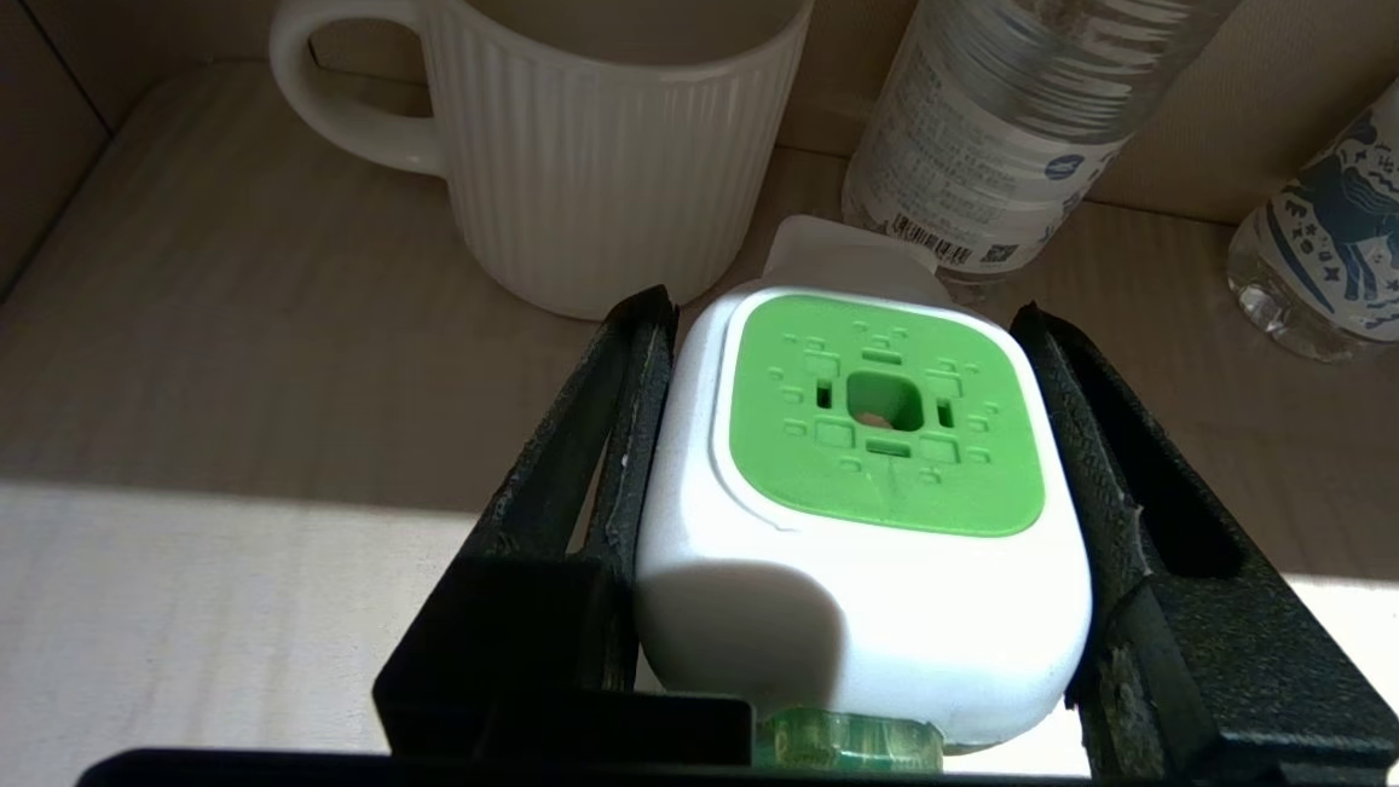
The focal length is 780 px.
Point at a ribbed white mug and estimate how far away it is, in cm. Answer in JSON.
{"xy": [606, 133], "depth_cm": 17.5}
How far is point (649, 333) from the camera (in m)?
0.107
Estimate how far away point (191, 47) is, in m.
0.260
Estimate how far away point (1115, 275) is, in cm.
30.7
